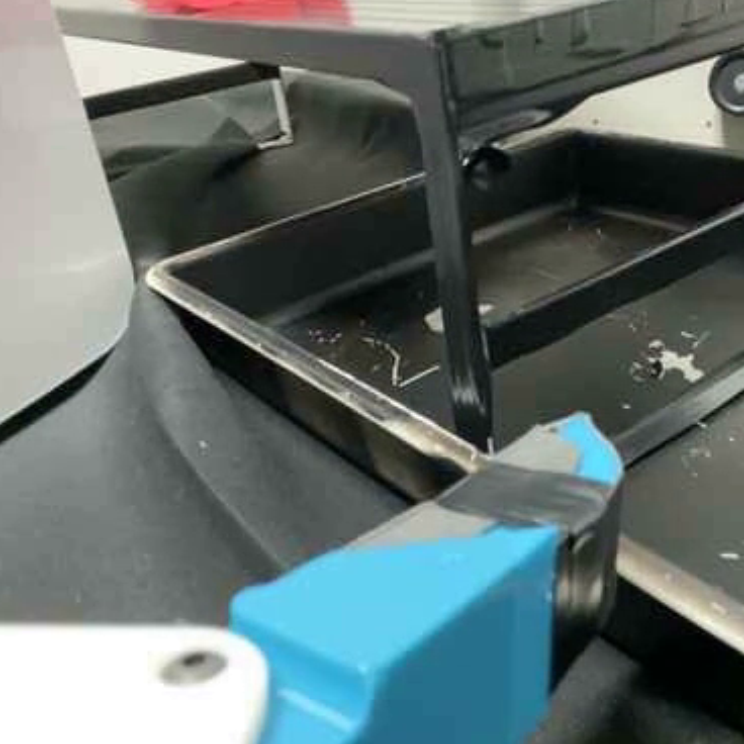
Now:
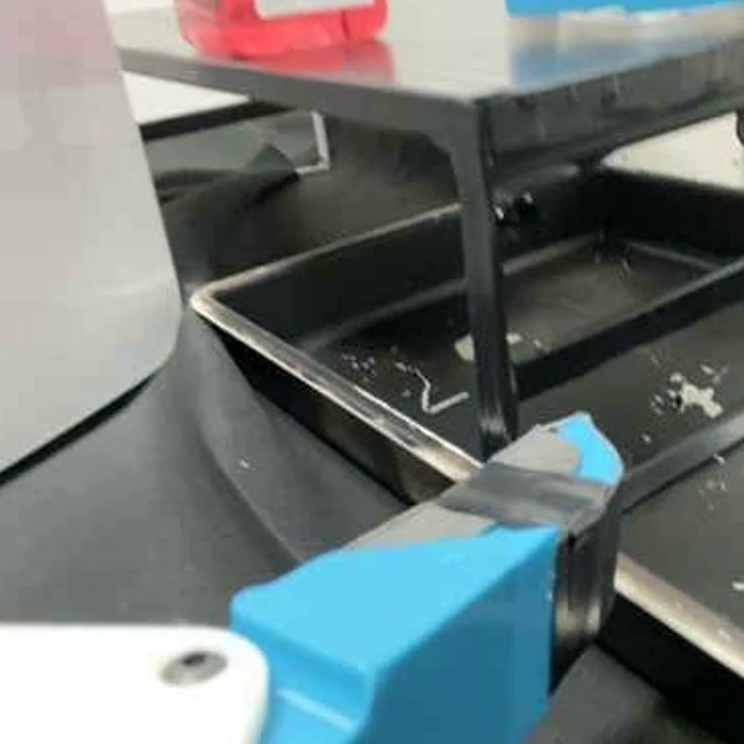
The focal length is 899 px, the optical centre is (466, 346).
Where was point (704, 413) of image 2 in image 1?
[685, 379]
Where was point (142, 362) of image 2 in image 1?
[95, 342]
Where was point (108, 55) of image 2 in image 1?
[46, 17]
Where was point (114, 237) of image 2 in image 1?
[58, 209]
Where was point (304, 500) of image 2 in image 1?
[267, 480]
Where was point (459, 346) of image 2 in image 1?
[429, 318]
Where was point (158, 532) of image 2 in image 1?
[114, 519]
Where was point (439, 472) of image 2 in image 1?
[410, 445]
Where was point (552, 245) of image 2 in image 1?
[523, 214]
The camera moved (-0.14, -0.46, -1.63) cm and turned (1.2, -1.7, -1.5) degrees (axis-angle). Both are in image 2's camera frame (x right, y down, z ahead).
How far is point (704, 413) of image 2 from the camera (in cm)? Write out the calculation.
Match in image 1: (685, 379)
Lens distortion: small
Without the rotation = (685, 379) rotated by (-1.2, 1.7, 1.5) degrees = (713, 404)
Disparity in x = 713 - 704 = 9 px, too small to triangulate
Depth ≈ 36.7 cm
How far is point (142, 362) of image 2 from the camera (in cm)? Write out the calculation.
Match in image 1: (95, 342)
Lens distortion: small
Without the rotation = (95, 342) rotated by (-1.2, 1.7, 1.5) degrees = (126, 352)
Disparity in x = 126 - 142 = -16 px
Pixels from centre = 126 - 466 = -340 px
Depth = (focal length · move right - pixels from centre · move ahead) / disparity = (899 · (-0.14) - (-340) · (-1.63)) / (-16) = (-125.86 - 554.2) / (-16) = -680.06 / (-16) = 42.5 cm
